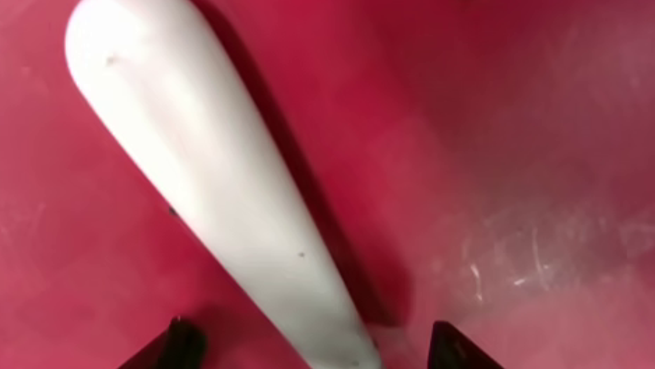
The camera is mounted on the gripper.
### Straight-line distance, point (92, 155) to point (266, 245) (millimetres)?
My estimate is 34 millimetres.

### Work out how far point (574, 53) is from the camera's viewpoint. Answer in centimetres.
Approximately 8.5 centimetres.

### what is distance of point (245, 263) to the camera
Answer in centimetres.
Roughly 7.9 centimetres.

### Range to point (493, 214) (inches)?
It's about 3.8 inches away.

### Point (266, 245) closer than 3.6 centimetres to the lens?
No

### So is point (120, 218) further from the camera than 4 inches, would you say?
No

